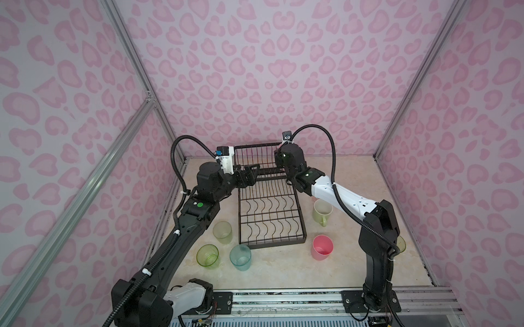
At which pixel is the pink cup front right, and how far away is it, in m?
(322, 246), 0.859 m
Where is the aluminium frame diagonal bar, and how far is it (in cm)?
(148, 105), 88.6 cm
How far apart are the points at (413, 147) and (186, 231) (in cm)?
104.9
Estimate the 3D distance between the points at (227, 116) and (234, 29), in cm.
38.7
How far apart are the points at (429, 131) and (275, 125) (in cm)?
70.0
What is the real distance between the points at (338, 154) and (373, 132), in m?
0.229
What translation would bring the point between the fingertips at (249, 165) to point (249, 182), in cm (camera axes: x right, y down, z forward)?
0.6, 5.9, -7.5
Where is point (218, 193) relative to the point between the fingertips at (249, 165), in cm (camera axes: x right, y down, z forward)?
-7.8, 8.7, -14.5
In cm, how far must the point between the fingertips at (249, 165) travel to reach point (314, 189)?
25.6
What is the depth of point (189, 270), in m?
0.834
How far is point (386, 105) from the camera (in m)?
1.017
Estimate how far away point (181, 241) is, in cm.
47.0
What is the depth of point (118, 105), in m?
0.762
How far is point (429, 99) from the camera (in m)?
0.869
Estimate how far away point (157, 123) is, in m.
1.022
